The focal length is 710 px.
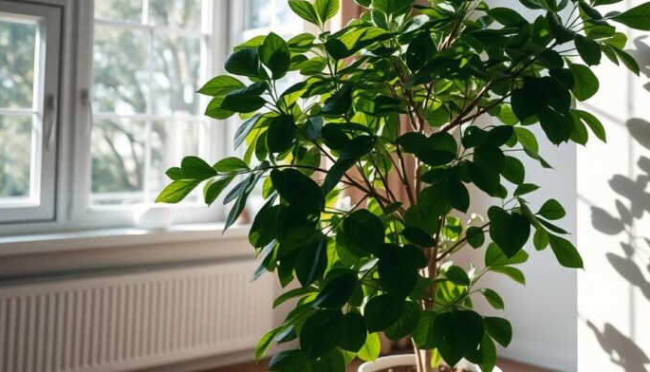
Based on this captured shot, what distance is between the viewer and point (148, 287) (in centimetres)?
299

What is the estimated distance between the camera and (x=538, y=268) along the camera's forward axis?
3340 mm

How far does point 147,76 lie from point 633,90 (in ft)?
7.49

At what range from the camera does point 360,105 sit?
4.80 ft

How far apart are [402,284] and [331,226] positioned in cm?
24

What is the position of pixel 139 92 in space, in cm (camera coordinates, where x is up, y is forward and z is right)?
(44, 336, -88)

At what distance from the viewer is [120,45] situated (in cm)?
328

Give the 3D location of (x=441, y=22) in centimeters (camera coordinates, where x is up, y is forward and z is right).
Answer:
(33, 141, 24)

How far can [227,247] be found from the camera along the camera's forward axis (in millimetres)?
3375

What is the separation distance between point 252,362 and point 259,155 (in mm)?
2205

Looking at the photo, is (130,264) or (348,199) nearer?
(348,199)

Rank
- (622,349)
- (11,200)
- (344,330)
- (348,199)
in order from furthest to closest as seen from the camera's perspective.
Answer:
(11,200), (348,199), (622,349), (344,330)

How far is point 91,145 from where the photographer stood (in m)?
3.18

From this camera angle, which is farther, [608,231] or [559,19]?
[608,231]

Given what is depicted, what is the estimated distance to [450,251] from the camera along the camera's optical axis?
1.63 metres

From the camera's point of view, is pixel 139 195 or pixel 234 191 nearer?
pixel 234 191

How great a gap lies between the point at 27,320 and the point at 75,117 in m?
0.89

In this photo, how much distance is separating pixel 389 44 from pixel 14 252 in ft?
6.12

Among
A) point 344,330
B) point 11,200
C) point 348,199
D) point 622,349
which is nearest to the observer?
point 344,330

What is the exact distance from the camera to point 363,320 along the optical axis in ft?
4.17

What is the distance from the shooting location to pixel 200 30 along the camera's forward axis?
355 cm

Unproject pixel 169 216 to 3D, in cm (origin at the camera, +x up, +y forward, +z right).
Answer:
(-14, 317, -69)

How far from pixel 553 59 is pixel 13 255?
87.4 inches
